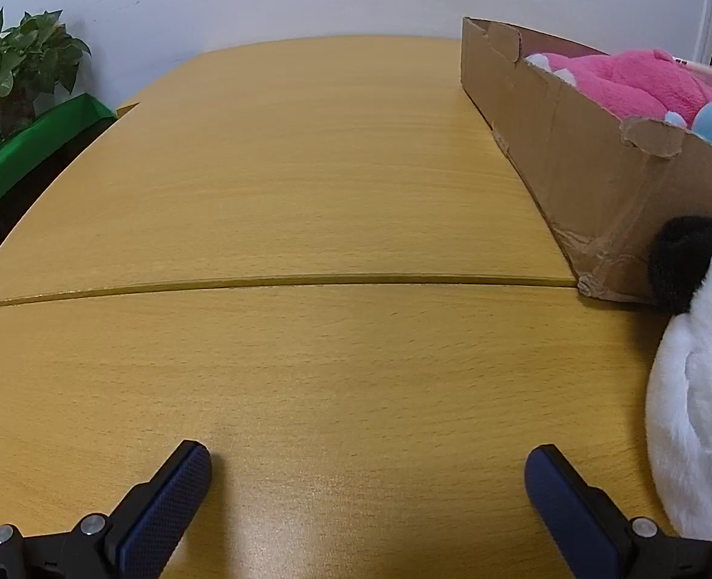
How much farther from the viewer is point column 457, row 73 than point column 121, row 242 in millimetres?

232

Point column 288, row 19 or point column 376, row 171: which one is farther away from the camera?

point column 288, row 19

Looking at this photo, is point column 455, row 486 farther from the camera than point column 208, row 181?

no

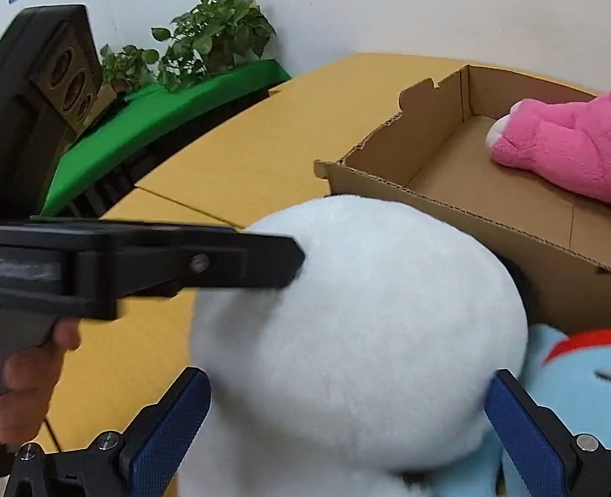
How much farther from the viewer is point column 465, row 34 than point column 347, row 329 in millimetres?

565

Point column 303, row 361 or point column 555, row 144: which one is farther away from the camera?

point column 555, row 144

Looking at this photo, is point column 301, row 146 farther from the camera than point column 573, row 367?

yes

